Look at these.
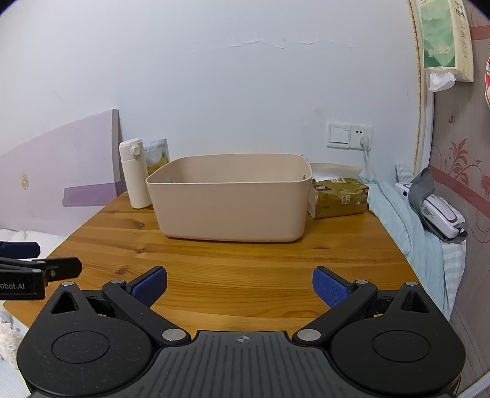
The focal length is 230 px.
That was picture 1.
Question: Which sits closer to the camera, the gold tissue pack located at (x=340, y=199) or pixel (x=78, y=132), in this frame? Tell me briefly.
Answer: It's the gold tissue pack located at (x=340, y=199).

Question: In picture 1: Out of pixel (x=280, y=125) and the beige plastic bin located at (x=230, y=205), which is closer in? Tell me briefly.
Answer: The beige plastic bin located at (x=230, y=205) is closer to the camera.

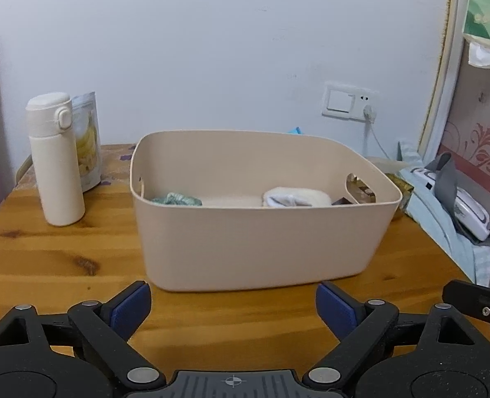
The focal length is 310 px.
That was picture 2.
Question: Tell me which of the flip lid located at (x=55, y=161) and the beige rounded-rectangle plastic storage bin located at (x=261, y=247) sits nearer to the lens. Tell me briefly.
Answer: The closer one is the beige rounded-rectangle plastic storage bin.

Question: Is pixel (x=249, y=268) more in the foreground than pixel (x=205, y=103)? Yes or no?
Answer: Yes

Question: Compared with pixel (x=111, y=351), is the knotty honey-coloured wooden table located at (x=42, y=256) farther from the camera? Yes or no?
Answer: Yes

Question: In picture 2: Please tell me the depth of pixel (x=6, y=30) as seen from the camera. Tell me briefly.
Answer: Somewhere near 44.2 centimeters.

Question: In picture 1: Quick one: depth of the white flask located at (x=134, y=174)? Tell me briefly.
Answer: Its depth is about 52.2 centimeters.

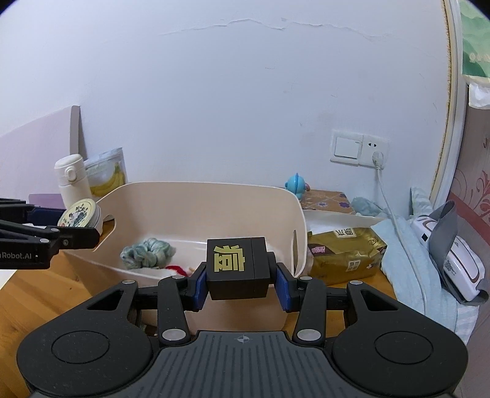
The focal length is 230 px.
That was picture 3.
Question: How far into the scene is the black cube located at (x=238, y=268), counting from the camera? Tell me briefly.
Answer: Around 12.5 centimeters.

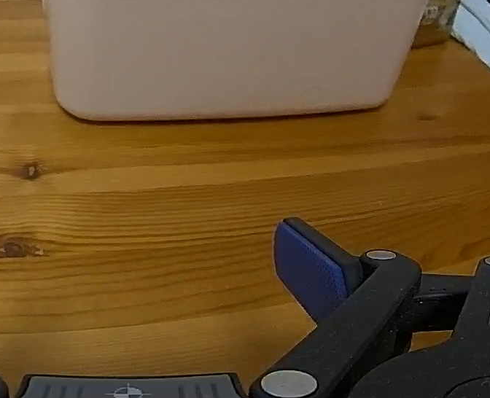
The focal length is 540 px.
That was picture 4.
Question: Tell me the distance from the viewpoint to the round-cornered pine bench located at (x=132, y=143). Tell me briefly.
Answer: 35.9 centimeters from the camera.

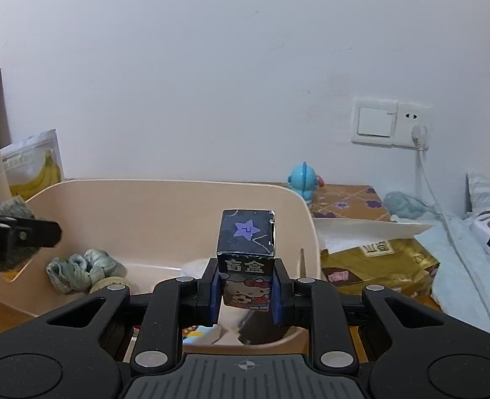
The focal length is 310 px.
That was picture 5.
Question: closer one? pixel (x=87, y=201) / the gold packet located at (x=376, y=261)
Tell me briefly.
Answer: The gold packet located at (x=376, y=261) is closer to the camera.

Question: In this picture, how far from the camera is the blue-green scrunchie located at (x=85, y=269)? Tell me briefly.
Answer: Looks like 33.5 centimeters.

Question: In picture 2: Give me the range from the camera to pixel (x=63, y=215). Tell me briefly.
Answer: 37.2 centimeters.

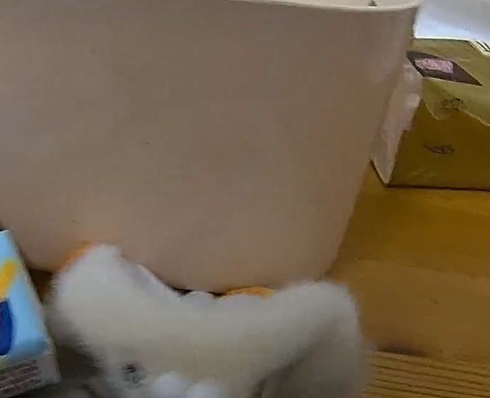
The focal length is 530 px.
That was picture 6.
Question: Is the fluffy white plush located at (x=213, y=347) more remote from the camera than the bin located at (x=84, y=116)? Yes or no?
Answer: No

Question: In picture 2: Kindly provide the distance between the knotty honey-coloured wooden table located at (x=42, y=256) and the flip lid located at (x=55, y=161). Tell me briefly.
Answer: My estimate is 12.1 centimeters.

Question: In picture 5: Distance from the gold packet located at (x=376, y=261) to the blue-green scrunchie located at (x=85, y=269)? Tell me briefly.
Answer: Roughly 32.2 centimeters.

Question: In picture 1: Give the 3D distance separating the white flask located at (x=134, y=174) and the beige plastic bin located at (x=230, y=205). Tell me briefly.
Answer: I get 30.9 centimeters.

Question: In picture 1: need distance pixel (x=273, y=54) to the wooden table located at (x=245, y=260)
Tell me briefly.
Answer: Looks like 66.1 centimeters.

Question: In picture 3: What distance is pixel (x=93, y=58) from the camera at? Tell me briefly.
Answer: 47.2 centimeters, roughly.

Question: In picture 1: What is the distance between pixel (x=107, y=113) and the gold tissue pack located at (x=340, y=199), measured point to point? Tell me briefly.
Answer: About 85.4 centimeters apart.

